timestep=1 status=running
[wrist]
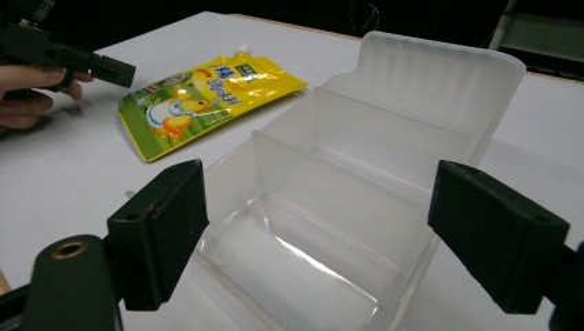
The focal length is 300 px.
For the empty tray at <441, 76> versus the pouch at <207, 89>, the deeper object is the pouch.
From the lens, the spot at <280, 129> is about 24.2 centimetres away.
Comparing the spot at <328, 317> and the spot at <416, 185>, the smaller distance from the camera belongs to the spot at <328, 317>.
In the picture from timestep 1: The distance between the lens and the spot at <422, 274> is 9.8 centimetres.
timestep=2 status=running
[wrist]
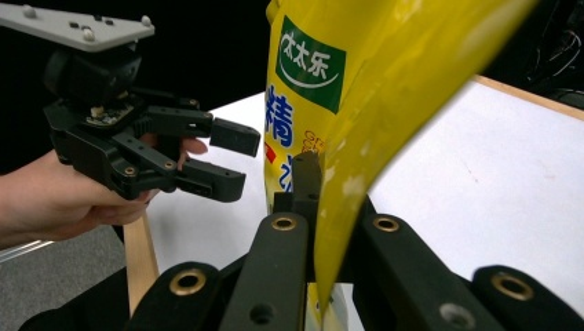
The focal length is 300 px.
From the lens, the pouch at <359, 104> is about 6.6 centimetres away.
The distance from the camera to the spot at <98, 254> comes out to 110.2 centimetres.
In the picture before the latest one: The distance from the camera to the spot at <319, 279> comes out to 19.4 centimetres.
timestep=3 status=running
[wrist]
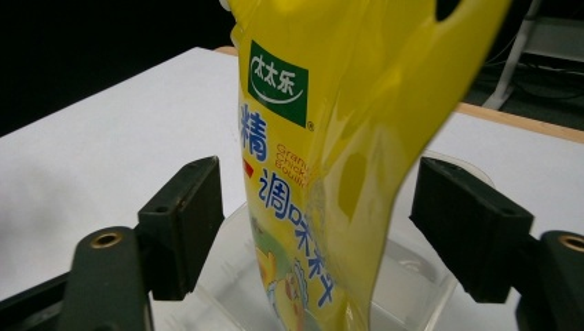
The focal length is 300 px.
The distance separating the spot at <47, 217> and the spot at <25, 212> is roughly 3.3 centimetres.
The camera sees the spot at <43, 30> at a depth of 72.9 centimetres.
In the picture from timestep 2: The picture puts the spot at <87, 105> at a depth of 19.4 centimetres.
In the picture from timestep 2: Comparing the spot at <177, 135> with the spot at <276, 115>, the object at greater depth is the spot at <177, 135>.
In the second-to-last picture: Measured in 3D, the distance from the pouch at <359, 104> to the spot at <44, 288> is 135.7 centimetres.
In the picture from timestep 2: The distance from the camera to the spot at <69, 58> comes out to 17.3 centimetres.
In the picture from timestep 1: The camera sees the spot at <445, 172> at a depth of 9.2 centimetres.
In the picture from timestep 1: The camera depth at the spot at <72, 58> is 29.7 centimetres.
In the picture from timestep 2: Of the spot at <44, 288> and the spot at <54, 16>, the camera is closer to the spot at <54, 16>.
